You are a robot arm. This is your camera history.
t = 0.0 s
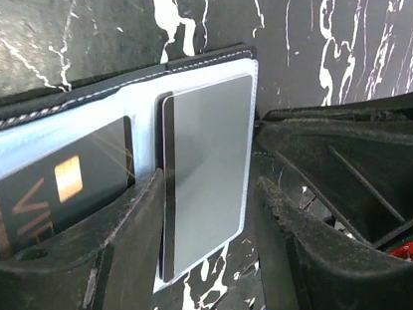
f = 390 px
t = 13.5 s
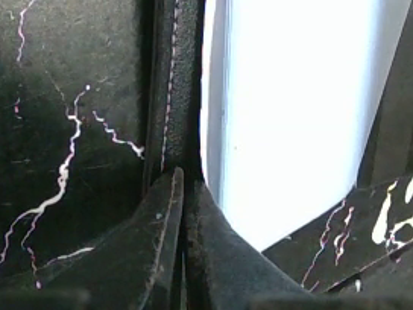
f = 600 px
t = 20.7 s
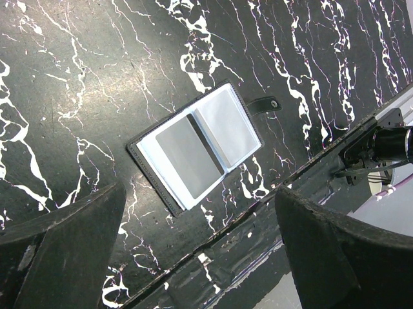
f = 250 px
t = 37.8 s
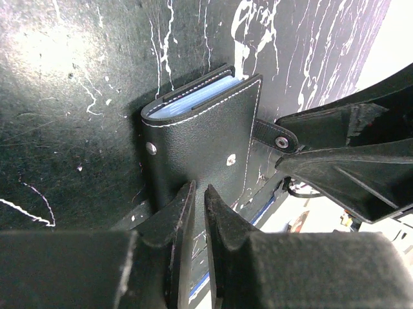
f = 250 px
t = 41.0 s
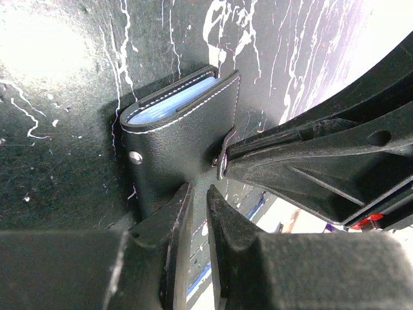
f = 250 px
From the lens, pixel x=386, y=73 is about 12.8 centimeters away.
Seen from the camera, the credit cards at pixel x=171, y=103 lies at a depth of 11.6 centimeters.
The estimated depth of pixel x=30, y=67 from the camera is 7.3 centimeters.
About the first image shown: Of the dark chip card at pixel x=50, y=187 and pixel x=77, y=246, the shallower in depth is pixel x=77, y=246.
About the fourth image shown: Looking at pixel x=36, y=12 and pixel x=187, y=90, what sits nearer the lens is pixel x=36, y=12.
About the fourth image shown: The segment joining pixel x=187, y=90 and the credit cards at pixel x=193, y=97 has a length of 0.6 centimeters.
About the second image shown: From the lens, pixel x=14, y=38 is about 10.9 centimeters away.
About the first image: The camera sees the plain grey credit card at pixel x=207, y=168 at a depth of 17.1 centimeters.
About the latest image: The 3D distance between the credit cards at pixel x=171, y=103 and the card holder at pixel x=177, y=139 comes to 1.7 centimeters.
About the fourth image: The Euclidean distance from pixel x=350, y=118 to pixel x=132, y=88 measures 16.0 centimeters.
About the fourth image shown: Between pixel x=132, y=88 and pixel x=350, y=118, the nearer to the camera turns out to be pixel x=132, y=88.
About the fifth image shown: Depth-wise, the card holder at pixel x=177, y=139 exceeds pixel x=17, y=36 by 4.8 centimeters.
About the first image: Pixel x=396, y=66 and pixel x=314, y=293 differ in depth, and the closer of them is pixel x=314, y=293.
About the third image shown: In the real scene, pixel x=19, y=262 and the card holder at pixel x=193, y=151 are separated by 23.3 centimeters, point to point.
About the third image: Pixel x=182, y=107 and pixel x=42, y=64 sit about 14.4 centimeters from each other.
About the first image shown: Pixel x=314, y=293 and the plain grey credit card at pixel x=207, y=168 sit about 11.1 centimeters from each other.
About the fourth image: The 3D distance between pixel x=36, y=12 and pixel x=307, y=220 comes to 94.5 centimeters.
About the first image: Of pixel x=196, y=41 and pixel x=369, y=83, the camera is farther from pixel x=369, y=83.
